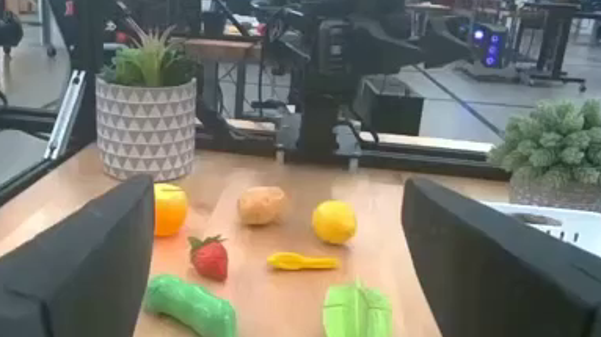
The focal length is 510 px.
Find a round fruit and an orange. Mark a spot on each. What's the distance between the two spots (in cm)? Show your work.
Round fruit: pixel (335, 223), depth ≈ 51.0 cm
Orange: pixel (171, 198), depth ≈ 51.4 cm
Gap in the image plane ≈ 16.5 cm
Depth gap = 51.4 − 51.0 = 0.4 cm
Total distance = √(gap in the image plane² + depth gap²) = √(16.5² + 0.4²) = 16.5 cm
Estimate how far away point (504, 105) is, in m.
4.251
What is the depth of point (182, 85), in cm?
64.4
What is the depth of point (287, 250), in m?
0.510
